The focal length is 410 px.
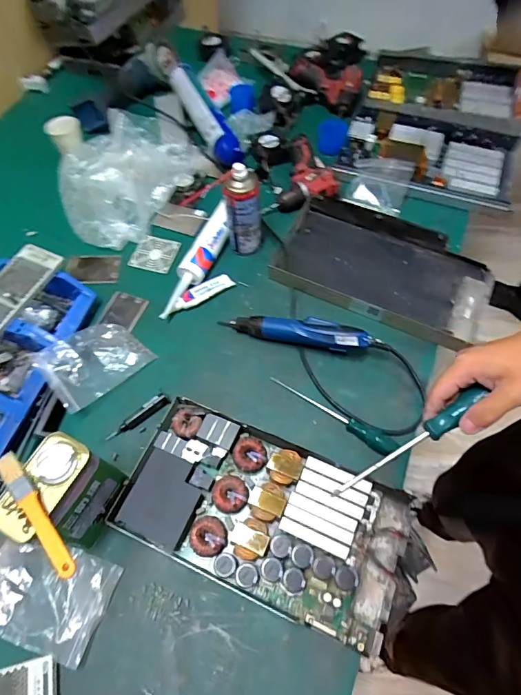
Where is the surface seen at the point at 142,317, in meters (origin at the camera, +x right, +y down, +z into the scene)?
(-0.221, -0.056, 0.768)

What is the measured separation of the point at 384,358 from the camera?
723mm

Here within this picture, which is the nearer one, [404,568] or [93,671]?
[93,671]

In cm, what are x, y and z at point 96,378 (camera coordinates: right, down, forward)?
(-27.6, 5.3, 69.3)

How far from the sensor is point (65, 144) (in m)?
0.93

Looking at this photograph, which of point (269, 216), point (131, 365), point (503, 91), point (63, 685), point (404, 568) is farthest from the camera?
point (503, 91)

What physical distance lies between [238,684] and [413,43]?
1.88m

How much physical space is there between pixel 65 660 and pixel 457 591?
3.412ft

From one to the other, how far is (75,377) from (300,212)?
0.56 meters

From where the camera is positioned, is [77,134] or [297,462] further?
[77,134]

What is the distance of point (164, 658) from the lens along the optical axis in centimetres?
52.9

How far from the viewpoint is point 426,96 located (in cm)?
100.3

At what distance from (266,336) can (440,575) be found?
0.94m

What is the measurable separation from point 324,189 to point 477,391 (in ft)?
1.89

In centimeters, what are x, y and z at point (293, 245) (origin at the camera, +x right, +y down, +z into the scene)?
(6.6, -20.2, 81.0)

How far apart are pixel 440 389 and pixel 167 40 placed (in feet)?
3.65

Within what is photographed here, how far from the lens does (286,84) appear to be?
1.01 metres

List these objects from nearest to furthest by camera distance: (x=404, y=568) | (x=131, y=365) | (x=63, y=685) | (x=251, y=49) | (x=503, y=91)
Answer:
(x=63, y=685), (x=404, y=568), (x=131, y=365), (x=503, y=91), (x=251, y=49)

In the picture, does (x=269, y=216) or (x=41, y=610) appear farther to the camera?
(x=269, y=216)

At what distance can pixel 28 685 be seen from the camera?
1.656 ft

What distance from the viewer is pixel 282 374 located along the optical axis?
71.2 cm

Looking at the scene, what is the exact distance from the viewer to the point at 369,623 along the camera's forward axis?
21.32 inches

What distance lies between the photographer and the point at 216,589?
22.32 inches
